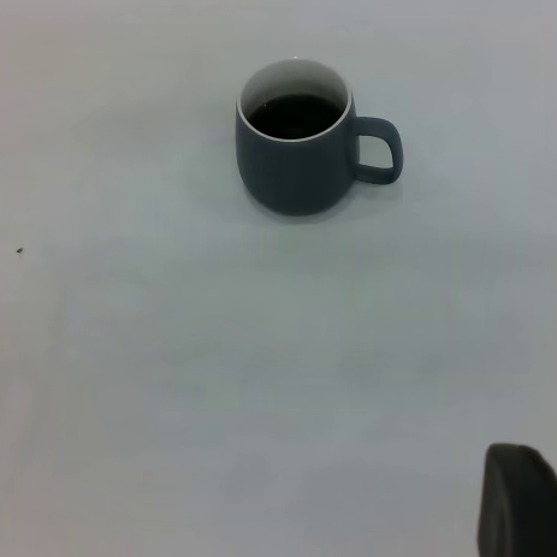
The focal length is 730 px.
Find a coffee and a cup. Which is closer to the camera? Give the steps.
Coffee: pixel (292, 117), depth ≈ 56.5 cm
Cup: pixel (298, 159), depth ≈ 51.0 cm
Depths: 51.0 < 56.5
Closer to the camera: cup
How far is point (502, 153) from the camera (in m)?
0.60
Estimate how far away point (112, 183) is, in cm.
59.1
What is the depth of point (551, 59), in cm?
64.9
